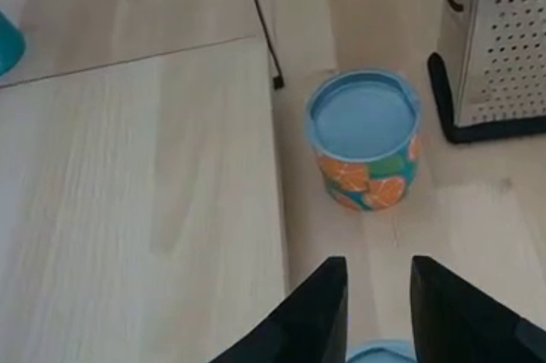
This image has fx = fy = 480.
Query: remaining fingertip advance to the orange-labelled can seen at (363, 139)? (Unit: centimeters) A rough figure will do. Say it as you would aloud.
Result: sixteen centimetres
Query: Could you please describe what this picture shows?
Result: A robot gripper's dark fingers reach over a pale wooden surface holding a pale board, a round container with a blue top and fruit-patterned side, part of a metal grater, and some partly visible blue items.
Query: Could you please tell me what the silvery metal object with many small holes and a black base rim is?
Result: It appears to be a grater.
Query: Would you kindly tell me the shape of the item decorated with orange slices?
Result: A short, round cylinder
